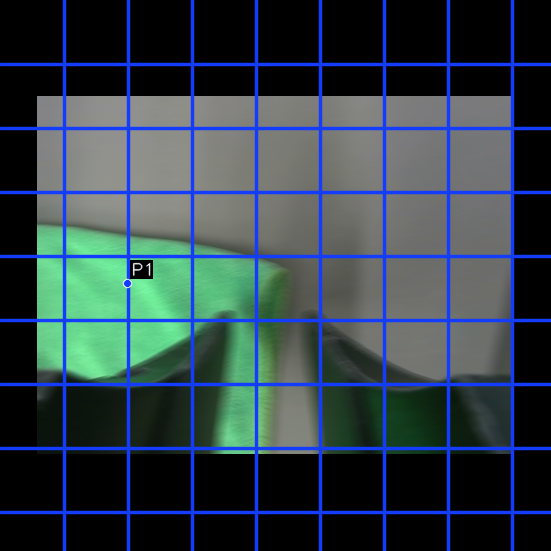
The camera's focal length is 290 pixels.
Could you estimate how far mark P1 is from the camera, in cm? 18.8 centimeters
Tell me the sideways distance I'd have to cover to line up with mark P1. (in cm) 9.2 centimeters left
